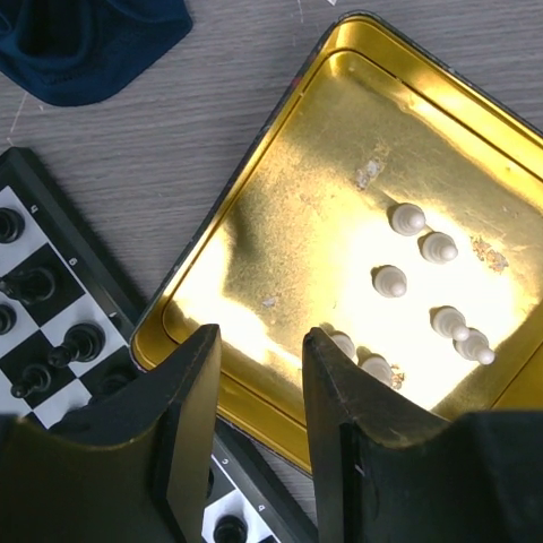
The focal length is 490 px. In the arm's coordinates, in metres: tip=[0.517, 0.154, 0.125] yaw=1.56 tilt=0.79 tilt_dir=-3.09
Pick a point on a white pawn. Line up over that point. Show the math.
White pawn: pixel (448, 322)
Spot straight below the gripper: (274, 294)
Gap right in the picture ≈ 0.086 m
Gap up in the picture ≈ -0.013 m
Picture right, in the arm's axes = (cos(yaw), sin(yaw)) = (cos(1.56), sin(1.56)) = (0.011, 1.000)
Picture up, in the arm's axes = (-sin(yaw), cos(yaw)) = (-1.000, 0.011)
Move = gap right * picture right + gap up * picture up = 0.086 * (0.011, 1.000) + (-0.013) * (-1.000, 0.011) = (0.014, 0.086) m
New position = tip + move = (0.517, 0.154) + (0.014, 0.086) = (0.531, 0.240) m
Length of the move = sqrt(0.014^2 + 0.086^2) = 0.087 m
Lined up to begin with (within 0.02 m)? 0.087 >= 0.02, so no
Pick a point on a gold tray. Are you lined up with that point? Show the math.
Gold tray: pixel (385, 135)
Spot straight below the gripper: (274, 294)
Gap right in the picture ≈ 0.054 m
Gap up in the picture ≈ 0.079 m
Picture right, in the arm's axes = (cos(yaw), sin(yaw)) = (cos(1.56), sin(1.56)) = (0.011, 1.000)
Picture up, in the arm's axes = (-sin(yaw), cos(yaw)) = (-1.000, 0.011)
Move = gap right * picture right + gap up * picture up = 0.054 * (0.011, 1.000) + 0.079 * (-1.000, 0.011) = (-0.078, 0.055) m
New position = tip + move = (0.517, 0.154) + (-0.078, 0.055) = (0.439, 0.209) m
Length of the move = sqrt((-0.078)^2 + 0.055^2) = 0.095 m
Lined up (within 0.02 m)? 0.095 >= 0.02, so no
